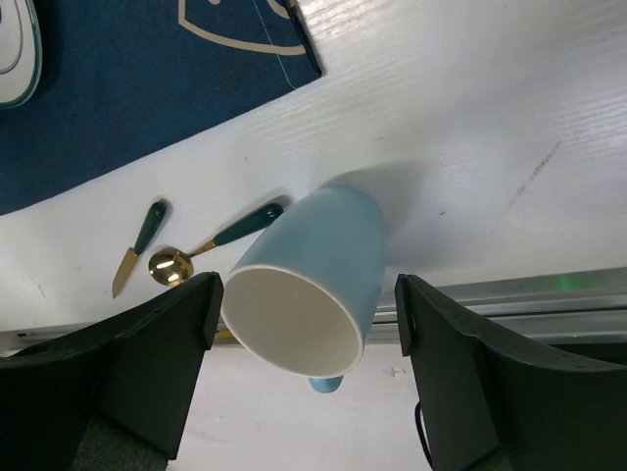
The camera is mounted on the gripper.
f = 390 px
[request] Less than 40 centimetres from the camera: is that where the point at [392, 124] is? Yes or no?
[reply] yes
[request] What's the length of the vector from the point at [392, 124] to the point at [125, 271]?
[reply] 33.4 centimetres
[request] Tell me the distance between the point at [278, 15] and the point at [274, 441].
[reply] 52.1 centimetres
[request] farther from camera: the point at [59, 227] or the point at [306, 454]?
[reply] the point at [306, 454]
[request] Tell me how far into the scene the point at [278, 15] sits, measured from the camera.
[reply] 20.8 centimetres
